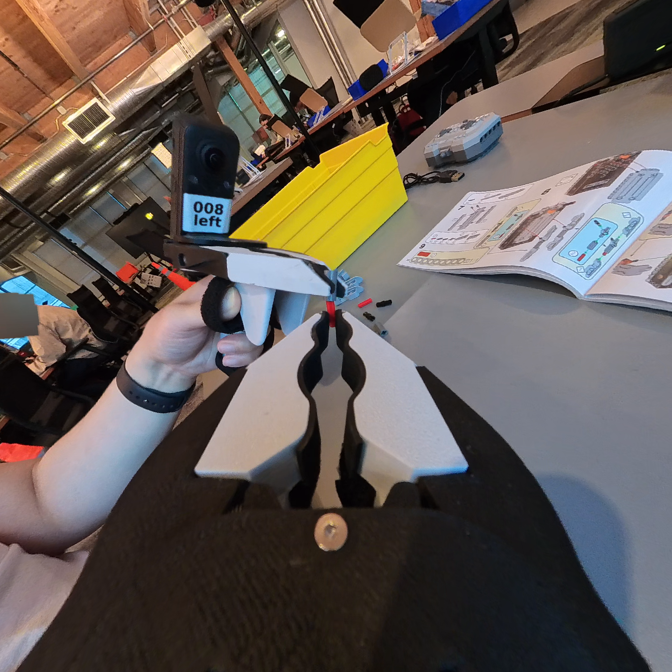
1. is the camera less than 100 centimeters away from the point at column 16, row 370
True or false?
false
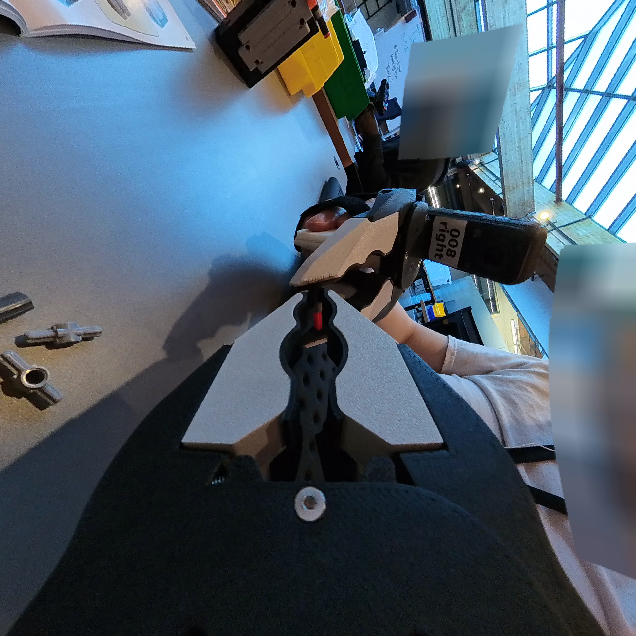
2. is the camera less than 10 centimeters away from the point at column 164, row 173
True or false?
false
